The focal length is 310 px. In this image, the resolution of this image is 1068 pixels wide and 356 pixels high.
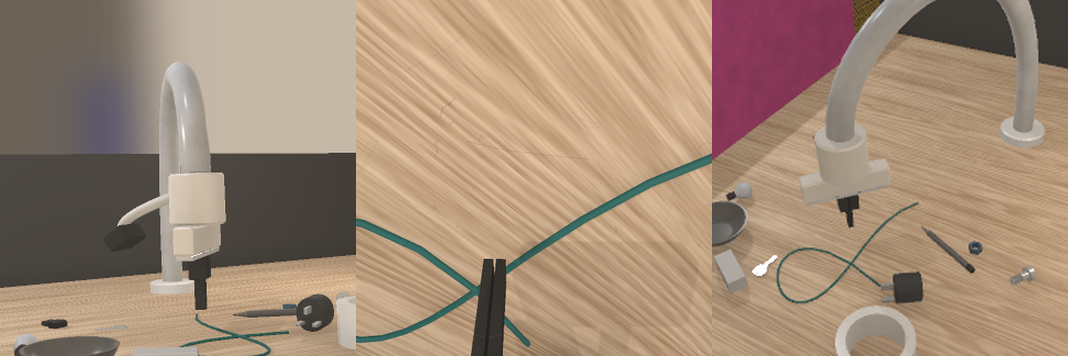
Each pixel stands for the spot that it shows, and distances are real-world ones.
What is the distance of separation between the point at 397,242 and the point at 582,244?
0.094 meters

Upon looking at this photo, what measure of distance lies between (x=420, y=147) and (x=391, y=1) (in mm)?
54

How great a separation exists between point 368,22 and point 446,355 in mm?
213

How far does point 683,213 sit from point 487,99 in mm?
107

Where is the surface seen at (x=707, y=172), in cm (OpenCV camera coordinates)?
(7.6, -0.2, 14.2)

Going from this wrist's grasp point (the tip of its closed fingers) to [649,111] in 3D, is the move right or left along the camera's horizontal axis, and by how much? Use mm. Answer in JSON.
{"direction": "right", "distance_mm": 60}

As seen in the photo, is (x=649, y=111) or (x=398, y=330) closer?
(x=649, y=111)

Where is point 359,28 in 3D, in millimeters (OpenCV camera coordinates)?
(-59, -51, 103)

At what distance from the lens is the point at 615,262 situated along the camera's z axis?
0.172 m

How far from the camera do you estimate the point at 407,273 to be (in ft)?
0.559

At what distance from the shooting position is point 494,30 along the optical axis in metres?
0.106

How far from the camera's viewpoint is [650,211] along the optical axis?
153 mm

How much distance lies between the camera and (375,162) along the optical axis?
0.131 meters

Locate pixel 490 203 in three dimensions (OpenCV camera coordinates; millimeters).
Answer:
(-20, 12, 146)

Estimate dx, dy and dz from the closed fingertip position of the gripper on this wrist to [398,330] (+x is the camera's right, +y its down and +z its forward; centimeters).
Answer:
(-7.2, 6.2, 7.5)

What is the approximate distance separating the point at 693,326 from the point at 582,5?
0.668ft

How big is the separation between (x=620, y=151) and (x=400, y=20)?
96 mm

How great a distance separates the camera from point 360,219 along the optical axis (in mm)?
147

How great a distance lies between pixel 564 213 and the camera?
15.2 cm

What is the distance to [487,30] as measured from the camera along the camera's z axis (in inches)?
4.17

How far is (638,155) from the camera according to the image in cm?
13.6
